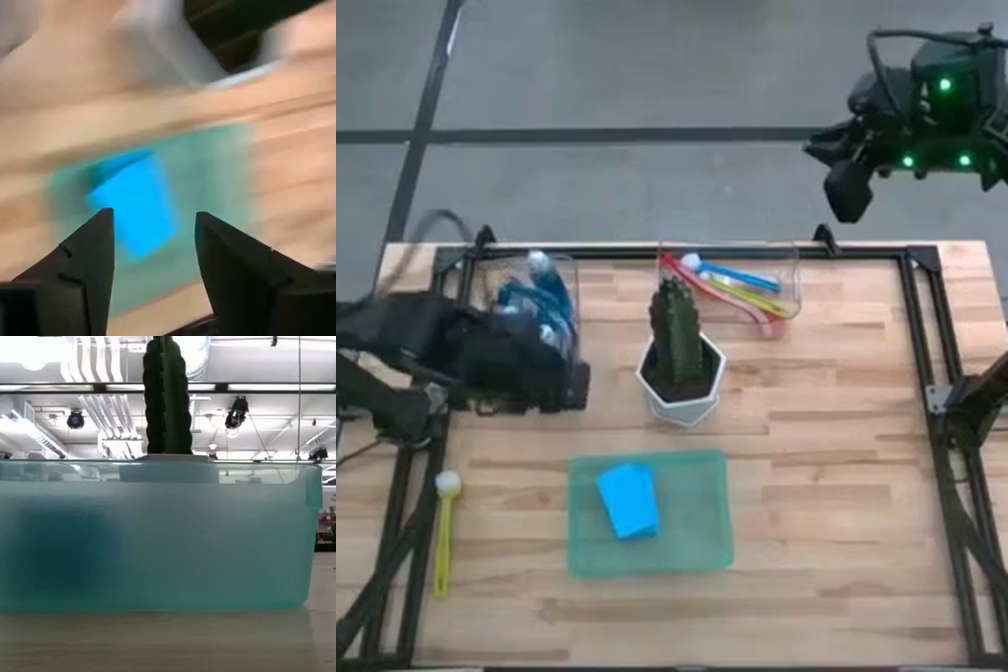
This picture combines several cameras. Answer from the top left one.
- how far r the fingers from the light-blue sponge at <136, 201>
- 0.243 metres
